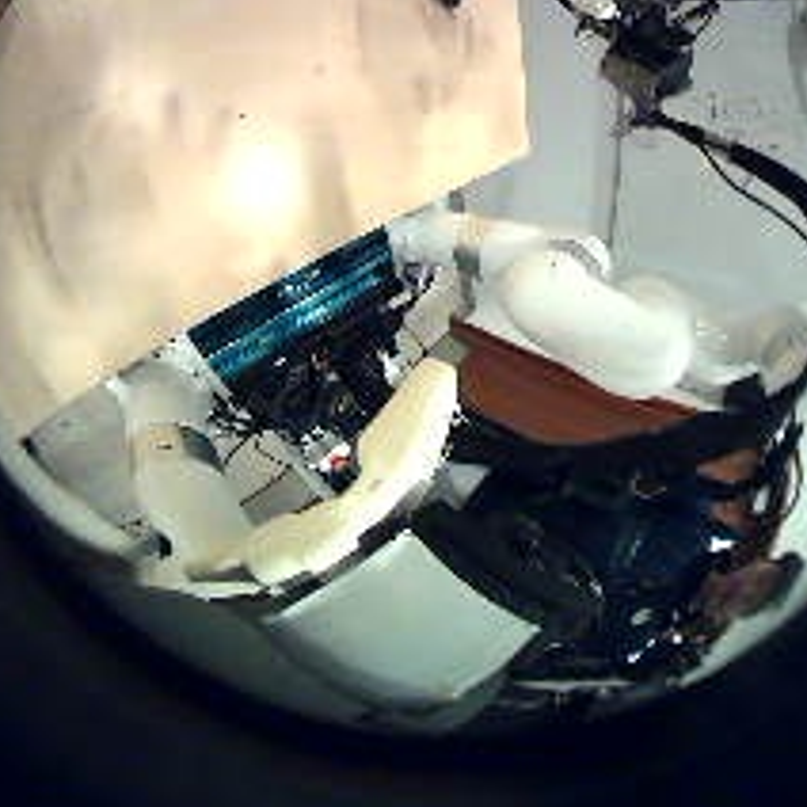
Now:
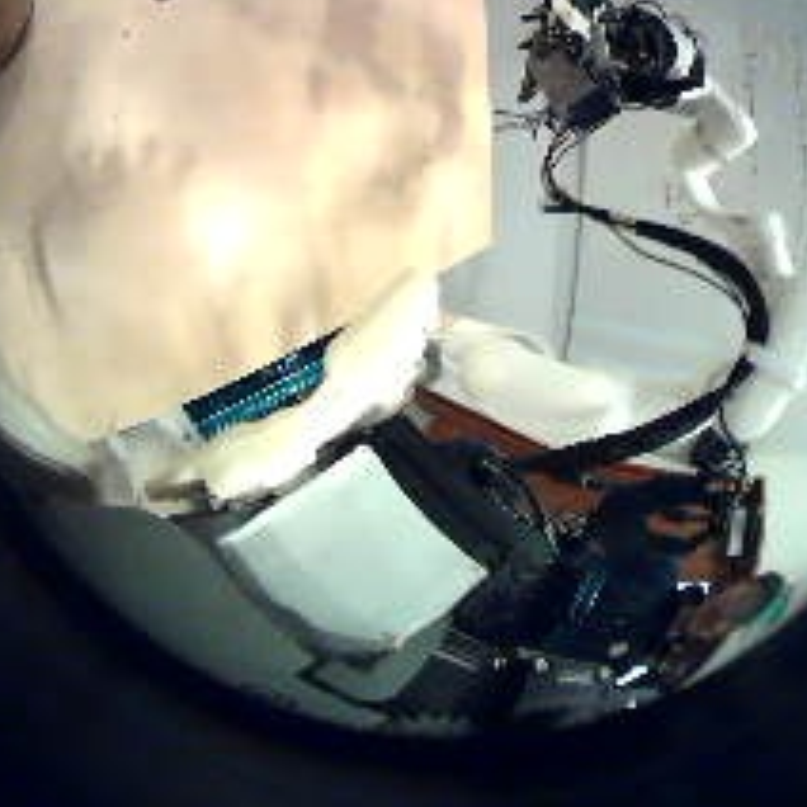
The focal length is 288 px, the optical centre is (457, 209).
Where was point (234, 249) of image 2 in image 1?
[236, 137]
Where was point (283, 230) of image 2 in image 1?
[293, 116]
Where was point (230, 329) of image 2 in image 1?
[235, 233]
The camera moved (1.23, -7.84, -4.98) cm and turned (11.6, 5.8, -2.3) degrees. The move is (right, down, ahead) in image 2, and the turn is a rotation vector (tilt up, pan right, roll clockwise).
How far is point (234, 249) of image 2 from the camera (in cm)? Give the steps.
Same point in image 1: (236, 137)
Lens distortion: too large to triangulate
Estimated depth ≈ 27.3 cm
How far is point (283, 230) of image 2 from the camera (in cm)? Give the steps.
Same point in image 1: (293, 116)
Lens distortion: too large to triangulate
Estimated depth ≈ 32.5 cm
